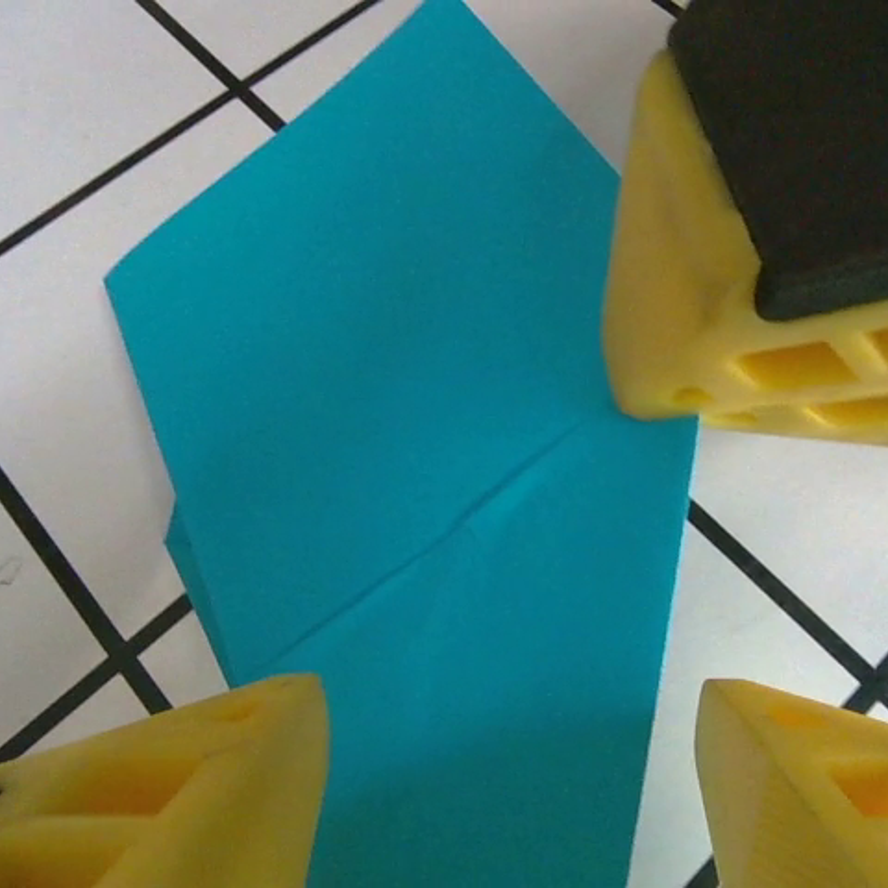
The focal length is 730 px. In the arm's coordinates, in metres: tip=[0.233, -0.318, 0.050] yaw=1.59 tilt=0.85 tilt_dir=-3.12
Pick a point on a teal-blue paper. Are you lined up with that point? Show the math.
Teal-blue paper: pixel (426, 518)
Going straight down, the gripper lands at: (509, 723)
Offset right in the picture ~ -0.016 m
Offset up in the picture ~ 0.035 m
Picture right, in the arm's axes = (cos(yaw), sin(yaw)) = (cos(1.59), sin(1.59)) = (-0.019, 1.000)
Picture up, in the arm's axes = (-sin(yaw), cos(yaw)) = (-1.000, -0.019)
Move = offset right * picture right + offset up * picture up = -0.016 * (-0.019, 1.000) + 0.035 * (-1.000, -0.019) = (-0.035, -0.017) m
New position = tip + move = (0.233, -0.318) + (-0.035, -0.017) = (0.198, -0.335) m
Length of the move = sqrt((-0.035)**2 + (-0.017)**2) = 0.039 m
Lined up (within 0.02 m)? 0.039 >= 0.02, so no
